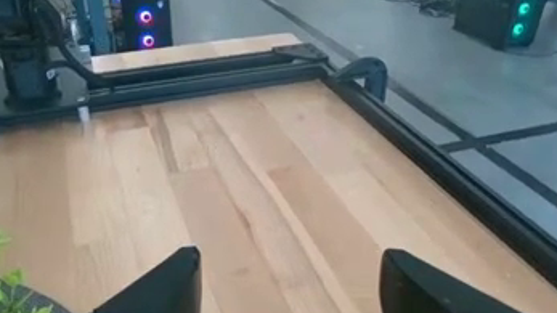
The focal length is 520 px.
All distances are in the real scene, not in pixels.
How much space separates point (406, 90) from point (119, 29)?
1.564 meters

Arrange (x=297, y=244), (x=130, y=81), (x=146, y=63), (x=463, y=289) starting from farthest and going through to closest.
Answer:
(x=146, y=63) → (x=130, y=81) → (x=297, y=244) → (x=463, y=289)

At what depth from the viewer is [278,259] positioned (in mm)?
409

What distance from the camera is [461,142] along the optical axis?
2.450m

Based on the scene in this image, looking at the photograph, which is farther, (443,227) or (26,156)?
(26,156)

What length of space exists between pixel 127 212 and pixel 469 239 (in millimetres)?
291

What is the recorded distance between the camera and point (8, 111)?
22.53 inches

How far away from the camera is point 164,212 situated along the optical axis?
1.504 feet

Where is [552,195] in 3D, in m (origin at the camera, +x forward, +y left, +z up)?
(2.103, -1.065, -0.154)

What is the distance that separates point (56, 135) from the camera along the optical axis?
576 millimetres

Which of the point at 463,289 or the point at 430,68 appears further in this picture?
the point at 430,68

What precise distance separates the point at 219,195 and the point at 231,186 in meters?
0.017

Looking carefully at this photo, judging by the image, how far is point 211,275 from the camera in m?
0.390

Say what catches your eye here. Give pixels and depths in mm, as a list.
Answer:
- table [260,183]: 501 mm

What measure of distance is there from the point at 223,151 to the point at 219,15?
131.79 inches

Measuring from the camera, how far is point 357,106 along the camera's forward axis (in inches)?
25.08

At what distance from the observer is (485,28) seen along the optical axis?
11.786 ft

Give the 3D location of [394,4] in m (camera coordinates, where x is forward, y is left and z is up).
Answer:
(4.376, -0.915, 1.211)
